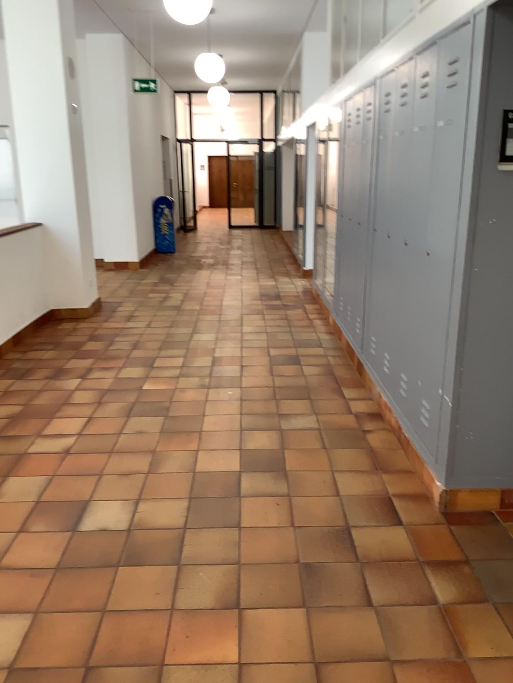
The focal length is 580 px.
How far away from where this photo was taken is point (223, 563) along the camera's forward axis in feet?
7.95

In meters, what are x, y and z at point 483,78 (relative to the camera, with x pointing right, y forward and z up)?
(0.89, 2.26, 1.03)

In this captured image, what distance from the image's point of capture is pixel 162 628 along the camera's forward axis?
6.83 ft

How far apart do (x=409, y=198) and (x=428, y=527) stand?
5.63 feet

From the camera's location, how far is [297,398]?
13.5ft

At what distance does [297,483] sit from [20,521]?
1.34m

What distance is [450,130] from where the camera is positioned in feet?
8.42

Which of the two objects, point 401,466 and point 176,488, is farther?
point 401,466

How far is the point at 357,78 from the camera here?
4.54m

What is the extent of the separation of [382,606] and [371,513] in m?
0.61

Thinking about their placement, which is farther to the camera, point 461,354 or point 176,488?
point 176,488

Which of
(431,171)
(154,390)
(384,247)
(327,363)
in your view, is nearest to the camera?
(431,171)

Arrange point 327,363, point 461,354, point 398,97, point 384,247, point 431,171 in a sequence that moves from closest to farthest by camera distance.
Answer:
1. point 461,354
2. point 431,171
3. point 398,97
4. point 384,247
5. point 327,363

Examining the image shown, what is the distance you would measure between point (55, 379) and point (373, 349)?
2.41m

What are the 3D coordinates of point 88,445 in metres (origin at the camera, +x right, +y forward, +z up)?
(-0.99, 3.44, -0.61)

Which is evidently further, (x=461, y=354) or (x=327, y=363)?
(x=327, y=363)

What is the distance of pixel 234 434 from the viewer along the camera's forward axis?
3591mm

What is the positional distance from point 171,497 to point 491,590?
4.87 ft

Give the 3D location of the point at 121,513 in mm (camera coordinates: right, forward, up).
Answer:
(-634, 2760, -811)

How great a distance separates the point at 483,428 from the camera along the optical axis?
2691 mm

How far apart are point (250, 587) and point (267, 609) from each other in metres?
0.13

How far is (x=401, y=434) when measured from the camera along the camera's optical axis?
3468 millimetres

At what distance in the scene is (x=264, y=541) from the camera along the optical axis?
2564 millimetres
